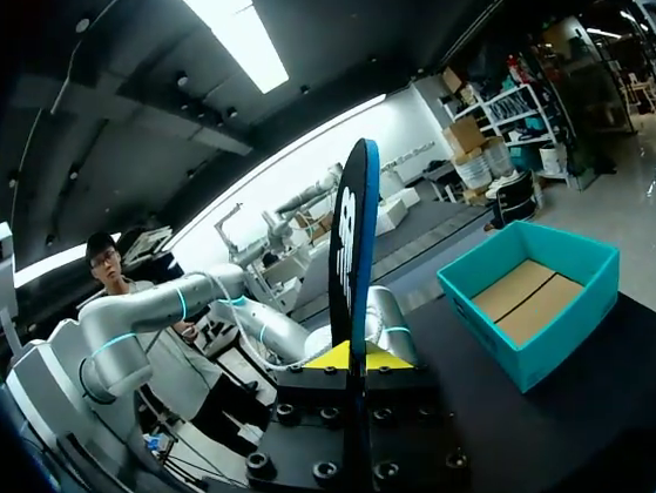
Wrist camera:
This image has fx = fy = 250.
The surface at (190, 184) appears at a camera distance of 4.72 metres.
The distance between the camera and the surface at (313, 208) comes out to 4.49 metres.
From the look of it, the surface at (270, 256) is 4.64 metres from the camera.
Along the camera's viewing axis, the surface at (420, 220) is 1.64 metres out.
